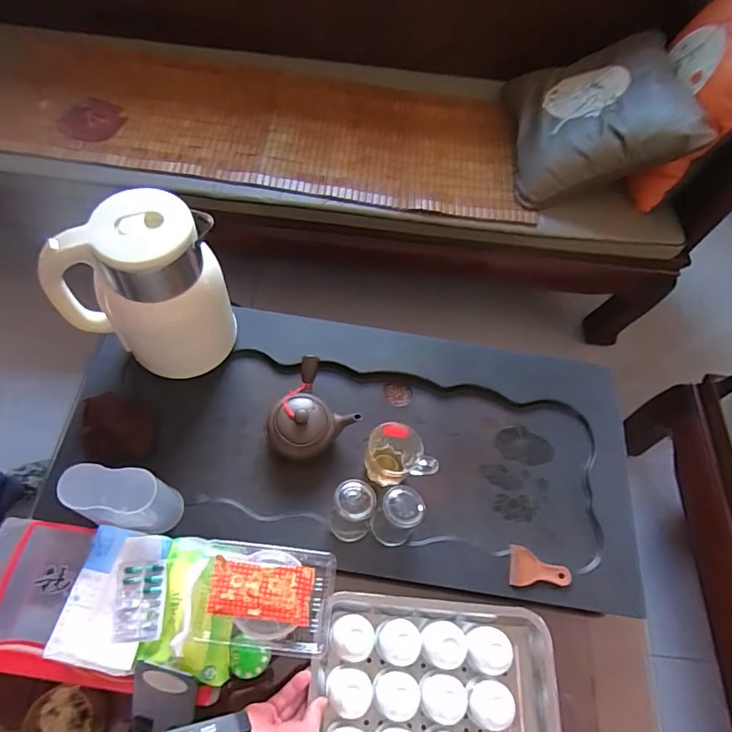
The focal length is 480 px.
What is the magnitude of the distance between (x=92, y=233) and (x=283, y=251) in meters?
0.738

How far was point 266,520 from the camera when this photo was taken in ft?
2.000

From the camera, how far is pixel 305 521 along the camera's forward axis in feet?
2.019

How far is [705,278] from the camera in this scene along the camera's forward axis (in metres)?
1.921

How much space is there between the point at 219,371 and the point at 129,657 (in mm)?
375

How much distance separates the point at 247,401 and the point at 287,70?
3.022ft

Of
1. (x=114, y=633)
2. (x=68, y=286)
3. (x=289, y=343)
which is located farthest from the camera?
(x=289, y=343)

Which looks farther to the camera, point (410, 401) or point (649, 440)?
point (649, 440)

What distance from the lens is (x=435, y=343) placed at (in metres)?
0.743

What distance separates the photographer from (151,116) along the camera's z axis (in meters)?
1.070

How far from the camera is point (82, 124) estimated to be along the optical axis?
1.022m

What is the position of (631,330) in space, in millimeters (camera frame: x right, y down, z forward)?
(1180, -155, 2237)

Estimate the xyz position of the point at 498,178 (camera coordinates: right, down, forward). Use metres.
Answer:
(0.310, -0.440, 1.174)

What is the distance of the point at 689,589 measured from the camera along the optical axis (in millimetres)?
1145

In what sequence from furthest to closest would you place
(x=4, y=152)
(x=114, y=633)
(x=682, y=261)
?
(x=682, y=261) > (x=4, y=152) > (x=114, y=633)

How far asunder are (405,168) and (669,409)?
0.820 meters

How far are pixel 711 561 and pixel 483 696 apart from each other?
69.3cm

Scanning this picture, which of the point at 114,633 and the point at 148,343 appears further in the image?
the point at 148,343

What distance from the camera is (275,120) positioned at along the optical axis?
44.50 inches

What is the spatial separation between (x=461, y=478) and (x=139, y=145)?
976mm

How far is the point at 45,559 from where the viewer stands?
0.552 meters

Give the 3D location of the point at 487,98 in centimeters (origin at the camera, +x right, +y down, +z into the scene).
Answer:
(31.3, -69.5, 130.6)

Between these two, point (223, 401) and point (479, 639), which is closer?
point (479, 639)
